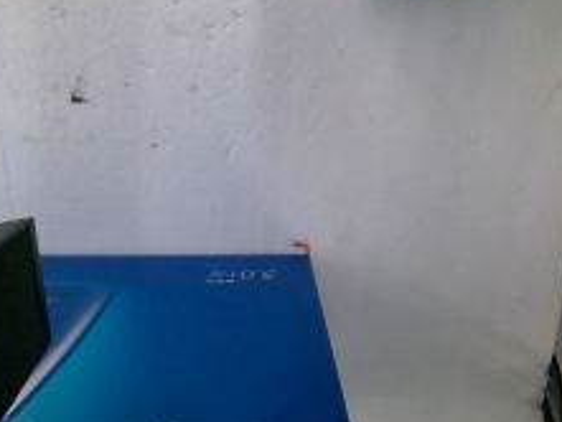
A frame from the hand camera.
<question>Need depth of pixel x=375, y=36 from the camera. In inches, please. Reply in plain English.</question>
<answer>Measured from the camera, pixel x=375, y=36 is 10 inches away.</answer>
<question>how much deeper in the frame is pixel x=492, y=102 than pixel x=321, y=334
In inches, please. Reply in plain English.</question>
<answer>The range offset of pixel x=492, y=102 beyond pixel x=321, y=334 is 3 inches.</answer>
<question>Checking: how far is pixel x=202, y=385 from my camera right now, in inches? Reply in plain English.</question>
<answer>The photo places pixel x=202, y=385 at a depth of 7 inches.</answer>
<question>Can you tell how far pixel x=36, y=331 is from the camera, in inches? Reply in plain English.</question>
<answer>In this image, the depth of pixel x=36, y=331 is roughly 4 inches.</answer>
